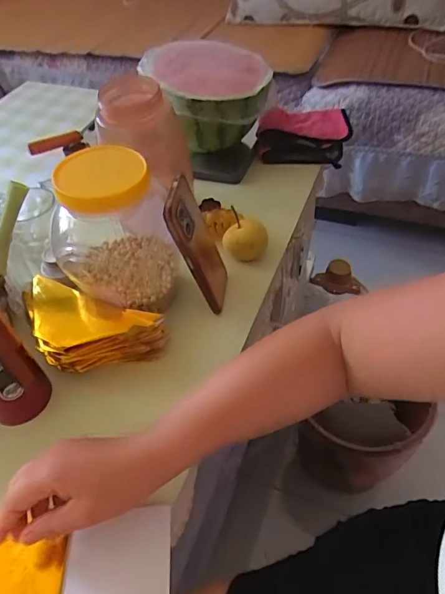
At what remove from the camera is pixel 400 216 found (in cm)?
130.6

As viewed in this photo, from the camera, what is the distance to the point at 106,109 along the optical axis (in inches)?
20.72

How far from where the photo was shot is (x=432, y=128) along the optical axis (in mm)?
1055

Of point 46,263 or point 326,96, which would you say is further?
point 326,96

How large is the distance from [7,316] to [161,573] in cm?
34.1

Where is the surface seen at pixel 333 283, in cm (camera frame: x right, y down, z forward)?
(20.5, -2.5, 82.6)

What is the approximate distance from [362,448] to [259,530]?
14.18 inches

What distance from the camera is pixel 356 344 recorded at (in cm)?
37.3

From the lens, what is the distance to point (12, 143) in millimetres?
869

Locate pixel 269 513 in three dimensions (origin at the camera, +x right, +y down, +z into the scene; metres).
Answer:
(0.095, 0.438, 0.906)

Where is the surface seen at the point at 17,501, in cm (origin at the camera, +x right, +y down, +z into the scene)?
(-15.9, 15.8, 34.6)

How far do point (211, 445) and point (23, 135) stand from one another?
0.752 meters

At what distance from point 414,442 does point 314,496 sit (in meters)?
0.295

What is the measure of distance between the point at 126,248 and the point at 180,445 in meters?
0.286

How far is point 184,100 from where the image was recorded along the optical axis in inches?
25.27

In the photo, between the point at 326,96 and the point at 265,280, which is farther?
the point at 326,96

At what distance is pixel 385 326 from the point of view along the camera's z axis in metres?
0.359

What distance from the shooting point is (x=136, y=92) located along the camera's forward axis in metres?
0.583

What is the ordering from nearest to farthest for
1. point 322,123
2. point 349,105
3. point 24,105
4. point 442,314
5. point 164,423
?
1. point 442,314
2. point 164,423
3. point 322,123
4. point 24,105
5. point 349,105

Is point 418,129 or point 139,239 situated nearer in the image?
point 139,239

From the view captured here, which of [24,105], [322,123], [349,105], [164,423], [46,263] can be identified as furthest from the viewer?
[349,105]

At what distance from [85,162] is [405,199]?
991 millimetres

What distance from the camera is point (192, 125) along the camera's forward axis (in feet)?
2.184
